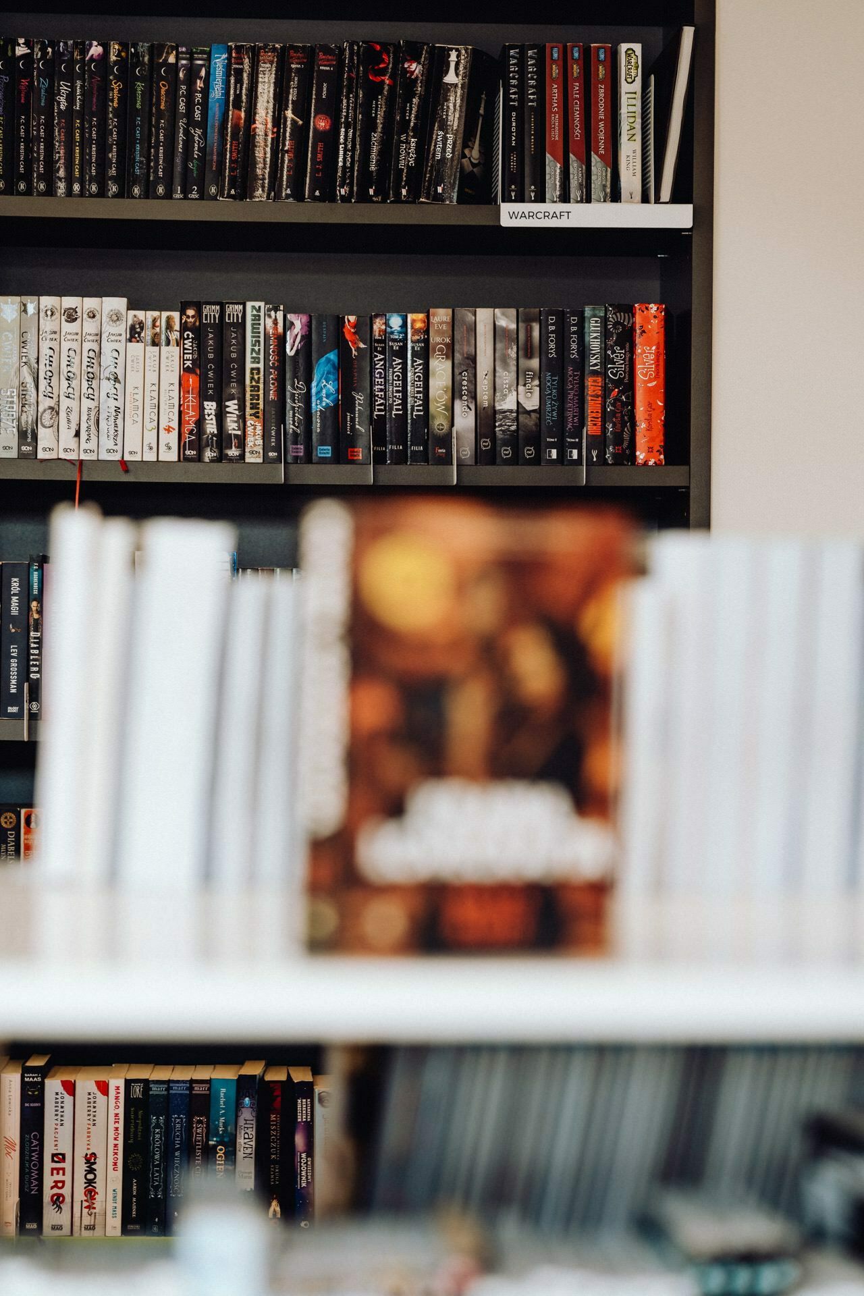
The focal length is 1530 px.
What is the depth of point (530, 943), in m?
1.069
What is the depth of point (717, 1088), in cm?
116.2
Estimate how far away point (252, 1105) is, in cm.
192.7
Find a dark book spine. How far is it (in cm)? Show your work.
Position in the image: (34, 1153)
Edges: (29, 1236), (34, 1070)
Size in pixels = √((34 − 29)² + (1236 − 1070)²) = 166 px
Real size ≈ 20.6 cm
Depth = focal length × real size ÷ size in pixels = 1530 × 20.6 ÷ 166 = 189.9 cm
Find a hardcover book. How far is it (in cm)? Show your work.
Position in the image: (48, 377)
Edges: (47, 457), (49, 297)
Size in pixels = √((49 − 47)² + (457 − 297)²) = 160 px
Real size ≈ 20.6 cm
Depth = focal length × real size ÷ size in pixels = 1530 × 20.6 ÷ 160 = 197.0 cm
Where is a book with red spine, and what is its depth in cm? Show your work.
Position in the image: (649, 381)
Edges: (649, 302), (651, 463)
Size in pixels = √((651 − 649)² + (463 − 302)²) = 161 px
Real size ≈ 20.7 cm
Depth = focal length × real size ÷ size in pixels = 1530 × 20.7 ÷ 161 = 196.7 cm
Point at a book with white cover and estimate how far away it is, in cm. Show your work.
Position in the image: (90, 1151)
Edges: (87, 1236), (92, 1067)
Size in pixels = √((92 − 87)² + (1236 − 1067)²) = 169 px
Real size ≈ 21.1 cm
Depth = focal length × real size ÷ size in pixels = 1530 × 21.1 ÷ 169 = 191.0 cm
